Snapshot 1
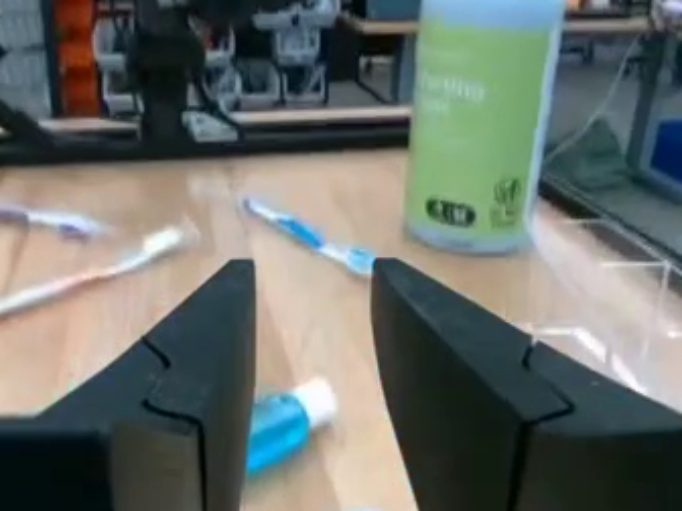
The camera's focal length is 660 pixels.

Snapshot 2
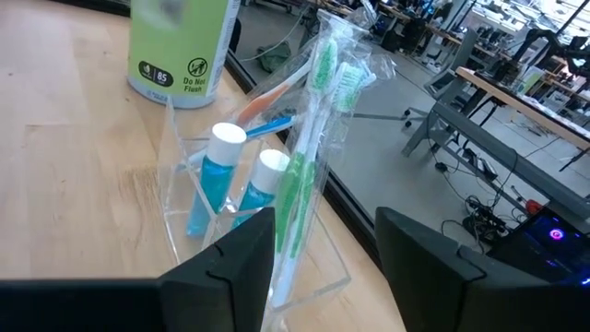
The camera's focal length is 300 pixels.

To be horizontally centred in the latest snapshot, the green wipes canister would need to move right.
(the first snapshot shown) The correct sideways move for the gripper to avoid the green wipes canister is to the left.
